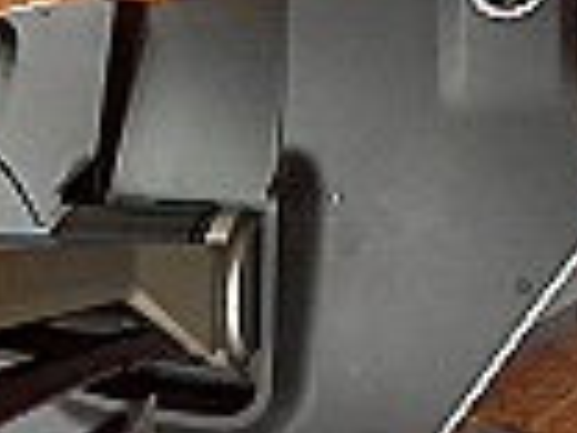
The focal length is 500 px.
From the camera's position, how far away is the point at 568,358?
2.116 ft

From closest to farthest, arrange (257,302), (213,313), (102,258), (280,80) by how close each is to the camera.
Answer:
(102,258), (213,313), (257,302), (280,80)

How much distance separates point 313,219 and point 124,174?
0.214 metres

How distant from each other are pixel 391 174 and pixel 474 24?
135mm

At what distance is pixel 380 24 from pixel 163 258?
0.280 m

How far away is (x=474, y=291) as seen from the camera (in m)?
0.395

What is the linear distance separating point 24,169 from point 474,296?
442 millimetres

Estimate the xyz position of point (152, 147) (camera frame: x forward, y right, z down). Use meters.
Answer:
(0.506, -0.141, -0.072)

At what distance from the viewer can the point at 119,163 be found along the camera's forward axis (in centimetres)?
50.7

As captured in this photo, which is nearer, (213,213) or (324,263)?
(213,213)

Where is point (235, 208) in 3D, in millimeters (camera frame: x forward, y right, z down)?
(369, -40, -6)

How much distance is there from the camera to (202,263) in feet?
1.049

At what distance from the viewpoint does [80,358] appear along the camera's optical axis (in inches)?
8.95

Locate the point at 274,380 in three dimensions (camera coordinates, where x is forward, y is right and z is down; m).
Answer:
(0.399, -0.012, 0.130)

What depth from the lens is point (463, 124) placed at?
41.0 centimetres

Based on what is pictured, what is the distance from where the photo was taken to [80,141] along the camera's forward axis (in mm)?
489

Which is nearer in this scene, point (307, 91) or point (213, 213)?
point (213, 213)

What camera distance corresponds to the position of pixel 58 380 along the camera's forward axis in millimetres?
214

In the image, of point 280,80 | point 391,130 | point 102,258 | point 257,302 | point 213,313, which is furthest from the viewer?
point 280,80

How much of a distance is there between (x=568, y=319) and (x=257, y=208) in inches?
9.54

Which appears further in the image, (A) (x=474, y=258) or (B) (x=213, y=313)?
(A) (x=474, y=258)

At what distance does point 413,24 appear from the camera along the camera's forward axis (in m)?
0.427

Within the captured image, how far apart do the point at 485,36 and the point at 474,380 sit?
0.265 meters
